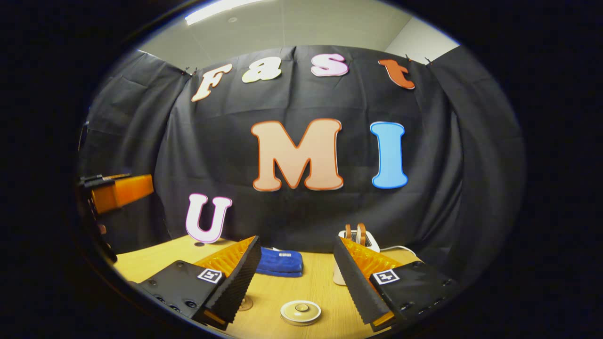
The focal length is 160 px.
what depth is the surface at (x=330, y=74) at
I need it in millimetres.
Approximately 615 millimetres
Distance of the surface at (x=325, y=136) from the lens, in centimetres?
Approximately 60.3 centimetres
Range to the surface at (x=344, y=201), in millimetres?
Approximately 601 millimetres
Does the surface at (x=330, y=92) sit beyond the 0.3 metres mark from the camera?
Yes
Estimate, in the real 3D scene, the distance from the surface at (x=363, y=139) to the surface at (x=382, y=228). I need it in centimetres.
Approximately 43.9 centimetres
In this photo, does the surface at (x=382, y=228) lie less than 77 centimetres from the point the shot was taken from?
Yes
